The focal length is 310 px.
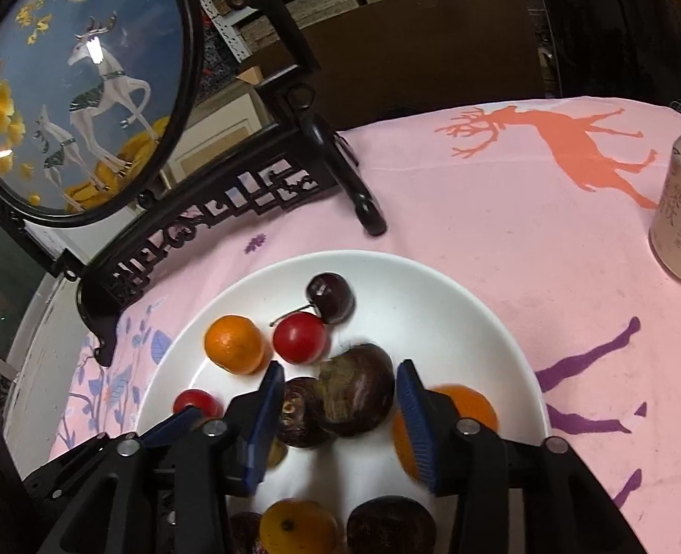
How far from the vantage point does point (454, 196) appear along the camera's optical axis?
23.0cm

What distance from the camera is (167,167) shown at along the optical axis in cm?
113.7

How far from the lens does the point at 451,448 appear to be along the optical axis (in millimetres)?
70

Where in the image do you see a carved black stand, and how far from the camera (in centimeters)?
(227, 202), 28.5 centimeters

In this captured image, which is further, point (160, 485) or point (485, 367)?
point (485, 367)

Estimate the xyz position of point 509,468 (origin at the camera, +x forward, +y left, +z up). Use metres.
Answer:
(0.060, -0.044, -0.049)

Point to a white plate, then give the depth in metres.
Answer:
(453, 314), 0.144 metres

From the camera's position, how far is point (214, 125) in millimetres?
960

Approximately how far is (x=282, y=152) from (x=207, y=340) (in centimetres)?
17.4

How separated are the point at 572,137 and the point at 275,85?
0.275m

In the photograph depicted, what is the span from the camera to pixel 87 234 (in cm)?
92.5

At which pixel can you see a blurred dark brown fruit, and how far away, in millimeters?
(354, 390), 130 millimeters

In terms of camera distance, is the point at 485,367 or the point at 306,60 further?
the point at 306,60

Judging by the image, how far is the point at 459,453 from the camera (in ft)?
0.223

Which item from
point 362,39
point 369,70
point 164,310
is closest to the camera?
point 164,310

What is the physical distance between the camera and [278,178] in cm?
27.9

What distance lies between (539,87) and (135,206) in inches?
61.27

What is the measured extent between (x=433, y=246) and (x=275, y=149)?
160 millimetres

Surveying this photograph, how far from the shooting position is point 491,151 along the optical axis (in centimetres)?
24.4

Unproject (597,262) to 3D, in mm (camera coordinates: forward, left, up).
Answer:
(145, -162, 12)

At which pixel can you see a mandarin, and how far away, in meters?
(234,343), 0.178 meters
